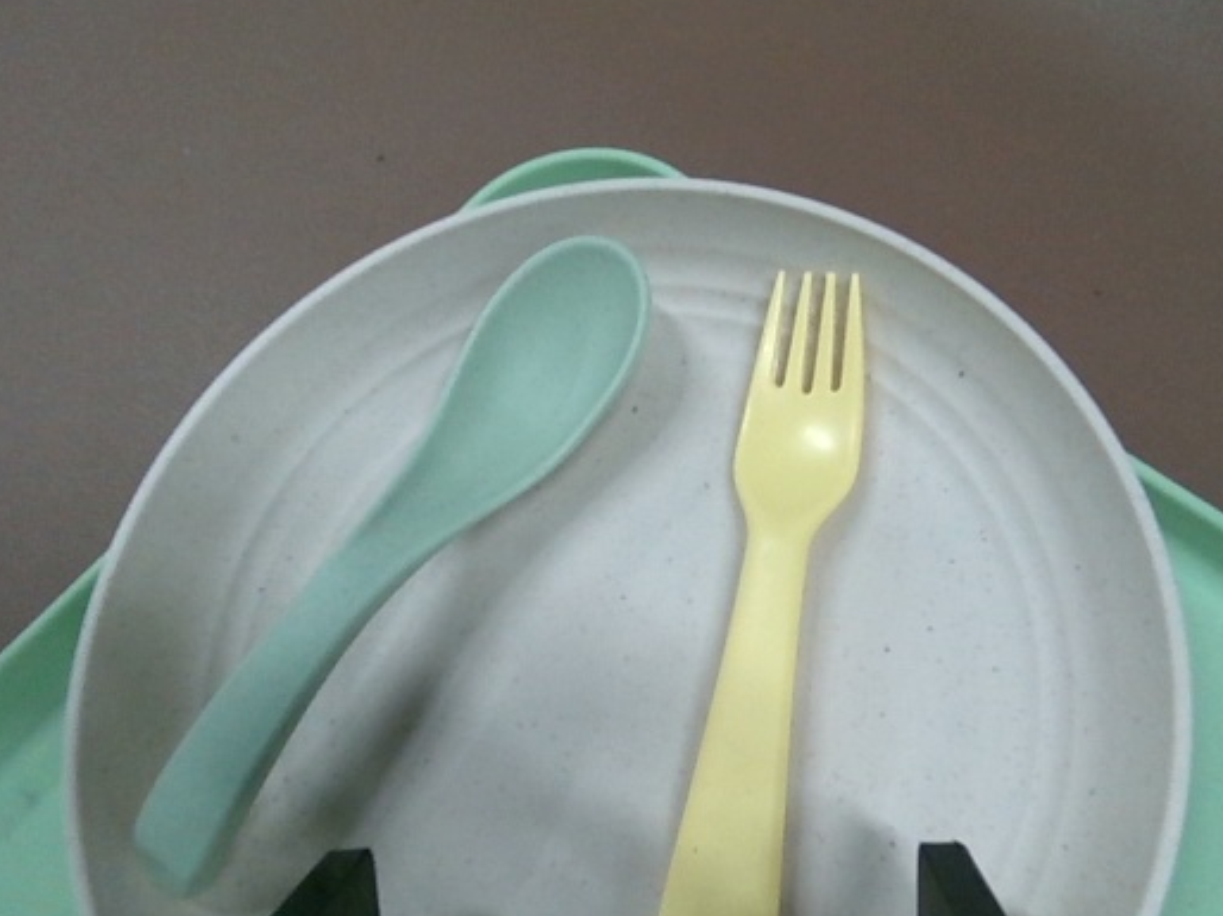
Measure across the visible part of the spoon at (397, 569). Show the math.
Physical size ≈ 13.9 cm
Edge pixels: (174, 888), (622, 249)
Size in pixels = √((622 − 174)² + (888 − 249)²) = 780 px
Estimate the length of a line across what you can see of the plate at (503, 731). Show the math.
Physical size ≈ 18.6 cm
Edge pixels: (78, 648), (1180, 641)
Size in pixels = √((1180 − 78)² + (648 − 641)²) = 1102 px
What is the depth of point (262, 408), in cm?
17.4
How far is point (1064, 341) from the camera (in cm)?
20.1
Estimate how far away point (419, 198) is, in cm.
22.3
